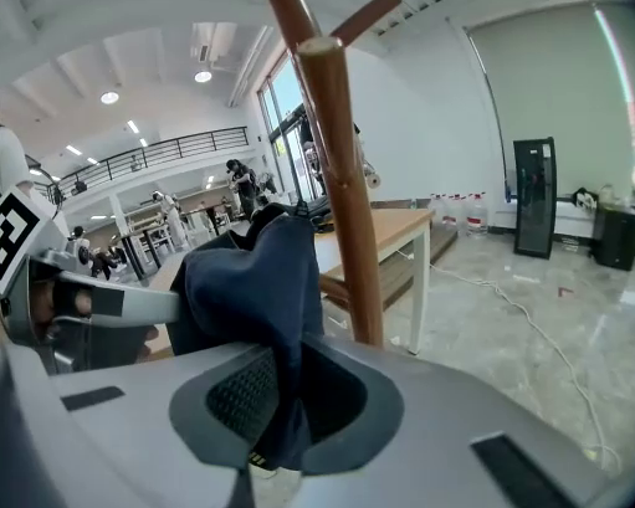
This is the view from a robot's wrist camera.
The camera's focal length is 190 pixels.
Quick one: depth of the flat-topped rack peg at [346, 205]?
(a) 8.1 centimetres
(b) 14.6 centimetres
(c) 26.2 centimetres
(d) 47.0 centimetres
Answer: b
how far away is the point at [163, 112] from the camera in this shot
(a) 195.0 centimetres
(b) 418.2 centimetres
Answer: b
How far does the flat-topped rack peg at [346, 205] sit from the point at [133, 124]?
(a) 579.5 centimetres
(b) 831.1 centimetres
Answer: b
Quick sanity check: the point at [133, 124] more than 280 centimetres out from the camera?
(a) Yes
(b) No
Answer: a
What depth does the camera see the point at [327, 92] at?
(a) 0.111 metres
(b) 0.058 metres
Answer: a
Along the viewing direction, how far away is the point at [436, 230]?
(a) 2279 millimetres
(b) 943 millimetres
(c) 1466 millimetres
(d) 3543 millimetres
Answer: a
